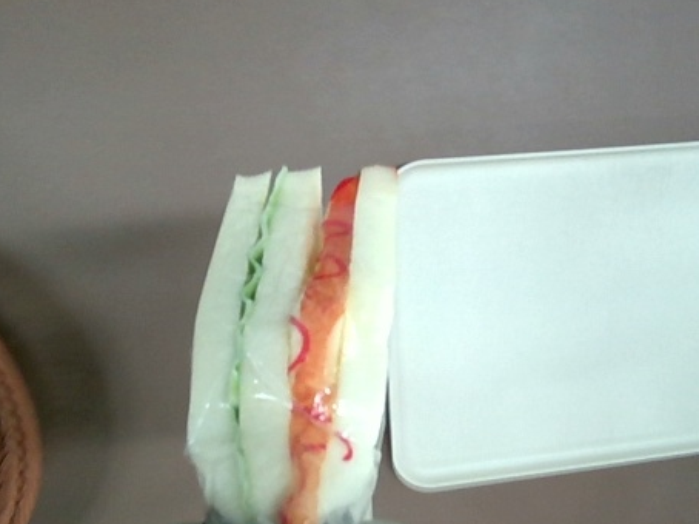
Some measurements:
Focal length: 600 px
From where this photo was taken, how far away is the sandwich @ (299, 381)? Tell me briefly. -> Maybe 14 centimeters.
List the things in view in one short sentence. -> A wrapped sandwich, a white tray and part of a reddish-brown basket are on a grey-brown surface.
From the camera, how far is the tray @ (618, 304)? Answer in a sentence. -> I'd estimate 48 centimeters.
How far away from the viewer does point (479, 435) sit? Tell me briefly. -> Somewhere near 49 centimeters.
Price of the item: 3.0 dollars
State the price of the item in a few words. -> 3.0 dollars
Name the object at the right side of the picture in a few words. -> A white rectangular tray
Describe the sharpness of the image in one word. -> Soft
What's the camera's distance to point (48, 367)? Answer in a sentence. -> Point (48, 367) sits about 44 centimeters away.
